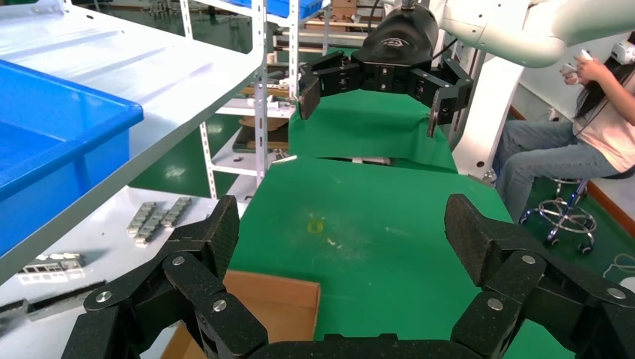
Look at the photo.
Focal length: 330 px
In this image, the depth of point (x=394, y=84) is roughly 12 in.
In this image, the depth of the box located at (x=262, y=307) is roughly 20 in.
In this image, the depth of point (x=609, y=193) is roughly 93 in.
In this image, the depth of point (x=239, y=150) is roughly 81 in.
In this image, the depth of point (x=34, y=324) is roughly 24 in.
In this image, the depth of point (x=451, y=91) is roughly 10 in.
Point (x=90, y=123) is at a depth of 14 in.
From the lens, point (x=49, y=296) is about 26 in away.
